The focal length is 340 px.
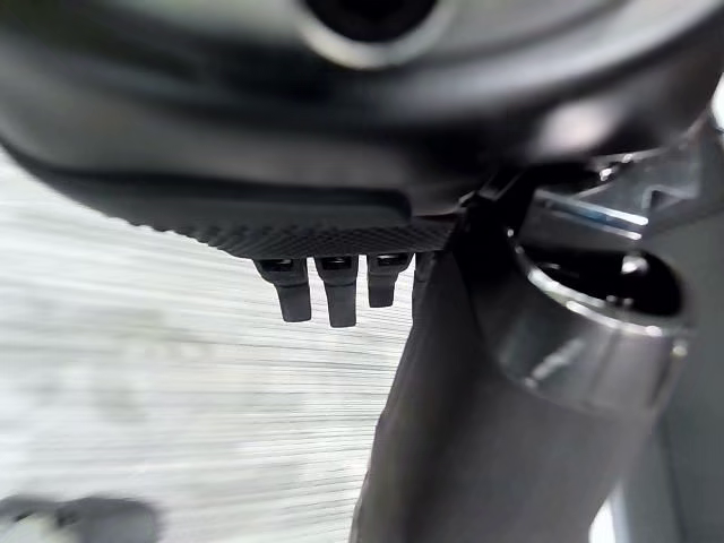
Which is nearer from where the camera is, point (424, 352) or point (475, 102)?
point (475, 102)

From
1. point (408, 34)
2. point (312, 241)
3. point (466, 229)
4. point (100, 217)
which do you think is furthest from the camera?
point (100, 217)

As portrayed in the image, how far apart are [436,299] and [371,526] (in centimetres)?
6.2

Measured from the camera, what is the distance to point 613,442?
0.182 ft

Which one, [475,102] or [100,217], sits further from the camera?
[100,217]

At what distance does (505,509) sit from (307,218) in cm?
6.6

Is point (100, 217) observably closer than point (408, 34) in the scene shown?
No

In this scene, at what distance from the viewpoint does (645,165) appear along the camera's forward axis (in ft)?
0.173

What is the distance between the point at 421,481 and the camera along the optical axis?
0.230 feet

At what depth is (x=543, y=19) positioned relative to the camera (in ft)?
0.128

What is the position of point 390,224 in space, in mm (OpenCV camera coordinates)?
(3, -13, 71)

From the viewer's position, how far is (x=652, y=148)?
0.169 ft

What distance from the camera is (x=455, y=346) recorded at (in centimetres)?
6.2

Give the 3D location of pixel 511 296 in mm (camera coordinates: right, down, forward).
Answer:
(21, 2, 54)

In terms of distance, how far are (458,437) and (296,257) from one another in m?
0.064

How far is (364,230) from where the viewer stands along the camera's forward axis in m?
0.077

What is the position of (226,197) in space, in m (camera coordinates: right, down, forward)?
(-0.026, -0.015, 0.060)

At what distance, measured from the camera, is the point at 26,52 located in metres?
0.041

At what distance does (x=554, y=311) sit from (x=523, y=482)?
0.032 m

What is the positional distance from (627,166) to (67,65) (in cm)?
7.9

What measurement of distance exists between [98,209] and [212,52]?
39mm

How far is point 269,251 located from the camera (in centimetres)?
9.2

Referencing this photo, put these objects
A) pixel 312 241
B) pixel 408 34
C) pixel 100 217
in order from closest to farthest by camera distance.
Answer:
pixel 408 34 < pixel 312 241 < pixel 100 217
